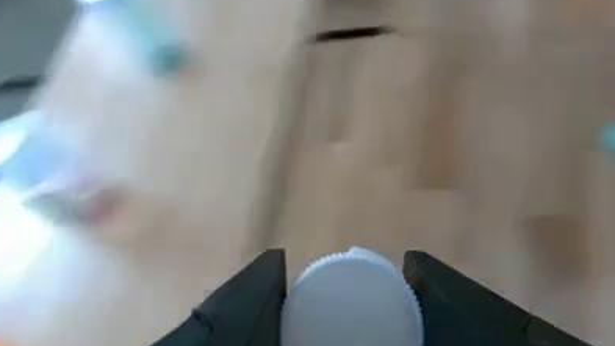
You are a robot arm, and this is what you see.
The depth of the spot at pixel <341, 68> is forty-seven centimetres.
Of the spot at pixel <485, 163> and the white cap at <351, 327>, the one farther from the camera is the spot at pixel <485, 163>.
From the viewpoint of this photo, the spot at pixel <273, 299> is eight centimetres away.
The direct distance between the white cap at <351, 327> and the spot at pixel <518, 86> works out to thirty-six centimetres.
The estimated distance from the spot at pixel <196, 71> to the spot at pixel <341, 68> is nineteen centimetres.
